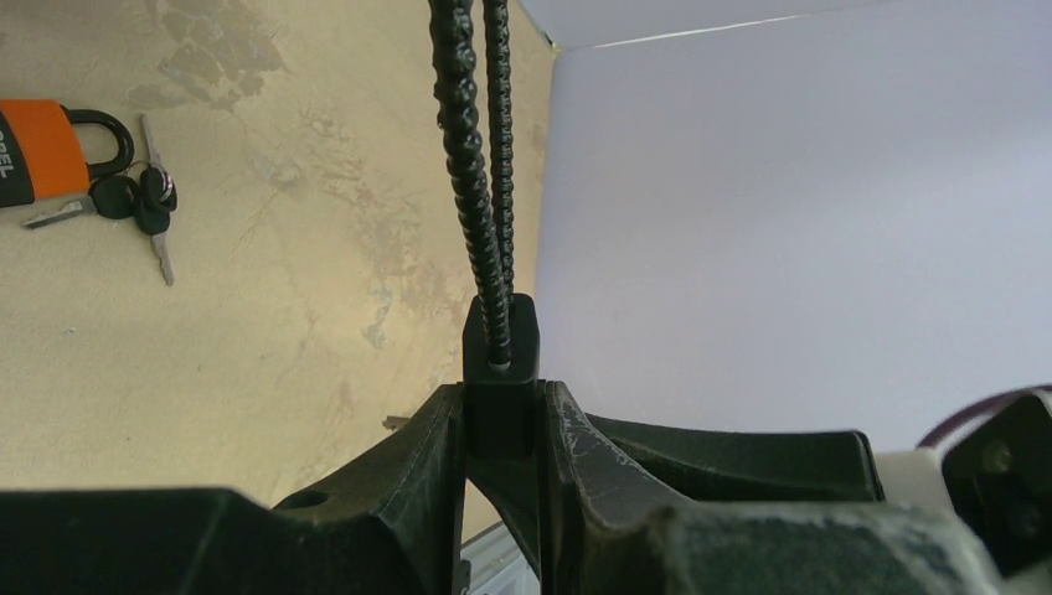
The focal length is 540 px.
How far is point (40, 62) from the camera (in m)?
0.252
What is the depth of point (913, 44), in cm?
68.3
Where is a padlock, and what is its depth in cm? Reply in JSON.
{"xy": [45, 167], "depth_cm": 23.8}
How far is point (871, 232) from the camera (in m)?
0.676
